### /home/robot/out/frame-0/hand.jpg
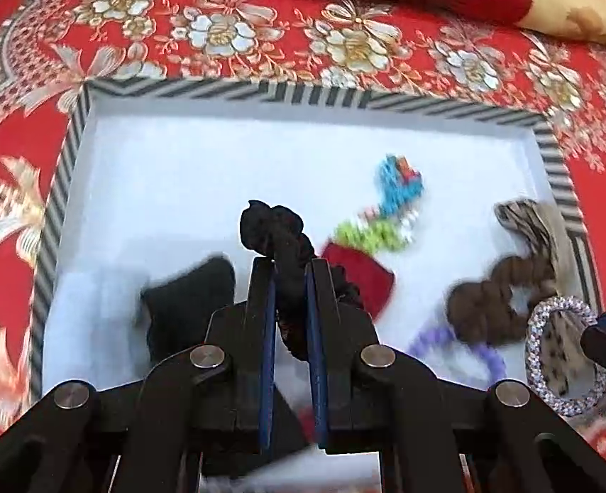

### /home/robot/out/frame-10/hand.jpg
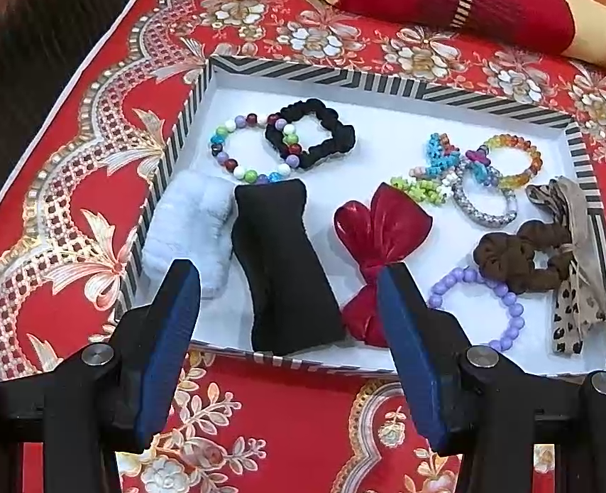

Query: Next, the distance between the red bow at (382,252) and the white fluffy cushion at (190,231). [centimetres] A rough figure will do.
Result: 12cm
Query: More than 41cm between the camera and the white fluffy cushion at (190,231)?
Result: no
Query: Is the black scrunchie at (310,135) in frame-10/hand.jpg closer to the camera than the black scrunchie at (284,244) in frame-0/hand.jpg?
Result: no
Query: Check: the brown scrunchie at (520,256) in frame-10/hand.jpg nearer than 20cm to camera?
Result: no
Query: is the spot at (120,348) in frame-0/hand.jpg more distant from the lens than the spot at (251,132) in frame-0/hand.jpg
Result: no
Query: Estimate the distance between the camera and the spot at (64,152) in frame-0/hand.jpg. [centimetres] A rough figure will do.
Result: 21cm
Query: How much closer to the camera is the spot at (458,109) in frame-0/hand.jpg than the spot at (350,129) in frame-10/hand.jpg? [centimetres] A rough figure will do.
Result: 5cm
